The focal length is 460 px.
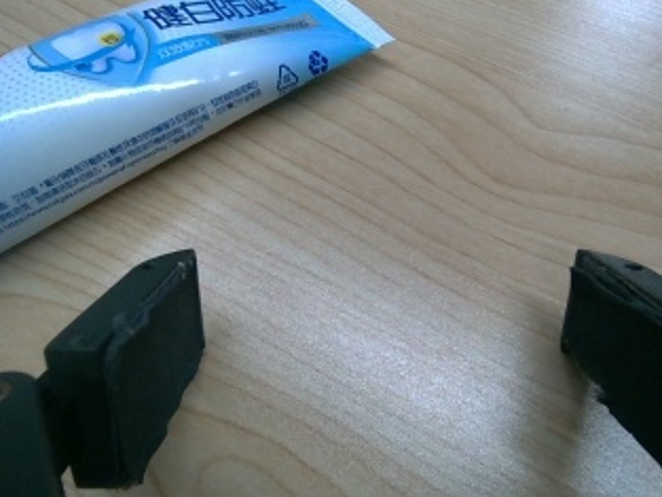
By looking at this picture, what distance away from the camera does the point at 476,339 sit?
103 millimetres

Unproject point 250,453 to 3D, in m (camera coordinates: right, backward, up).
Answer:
(-0.016, -0.094, -0.042)

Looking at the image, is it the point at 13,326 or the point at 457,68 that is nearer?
the point at 13,326

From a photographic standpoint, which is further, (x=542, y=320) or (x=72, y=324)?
(x=542, y=320)

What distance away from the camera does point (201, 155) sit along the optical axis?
0.131 metres

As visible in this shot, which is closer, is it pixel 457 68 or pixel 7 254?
pixel 7 254

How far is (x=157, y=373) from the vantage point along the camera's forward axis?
7.1 cm

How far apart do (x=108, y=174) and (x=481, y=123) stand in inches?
4.00

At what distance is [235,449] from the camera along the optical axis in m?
0.094

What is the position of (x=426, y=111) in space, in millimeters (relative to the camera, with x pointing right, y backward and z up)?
(28, -136, 41)

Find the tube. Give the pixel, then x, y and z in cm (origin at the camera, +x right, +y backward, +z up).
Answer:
(108, 91), at (-5.1, -10.7, 3.6)

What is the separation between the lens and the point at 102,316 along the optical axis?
0.066 m

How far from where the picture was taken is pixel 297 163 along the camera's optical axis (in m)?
0.128

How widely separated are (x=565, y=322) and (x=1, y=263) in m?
0.135

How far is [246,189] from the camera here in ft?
0.410

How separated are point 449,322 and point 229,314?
5.1 centimetres

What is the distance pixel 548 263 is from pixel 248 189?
0.079 m

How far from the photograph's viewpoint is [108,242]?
0.118m
